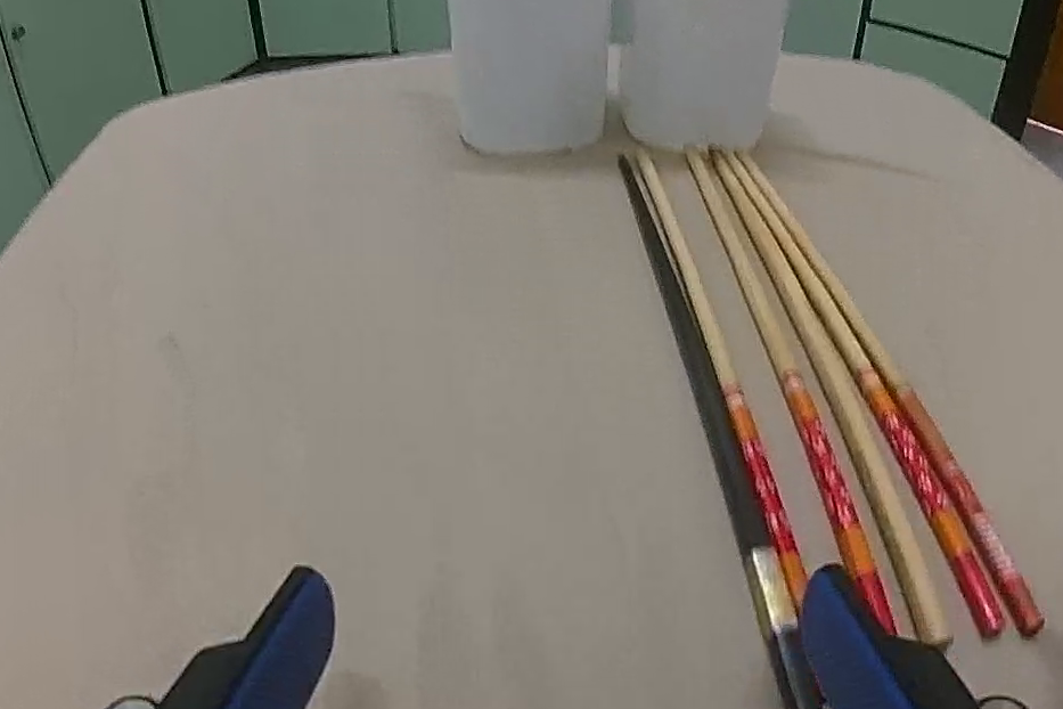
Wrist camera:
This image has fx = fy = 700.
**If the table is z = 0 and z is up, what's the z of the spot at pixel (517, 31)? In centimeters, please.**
~6.0cm

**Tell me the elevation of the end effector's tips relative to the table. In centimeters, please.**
~2.1cm

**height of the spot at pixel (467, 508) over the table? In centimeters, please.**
~0.0cm

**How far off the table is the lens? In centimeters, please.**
~13.9cm

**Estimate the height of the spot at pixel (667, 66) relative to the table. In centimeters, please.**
~4.2cm

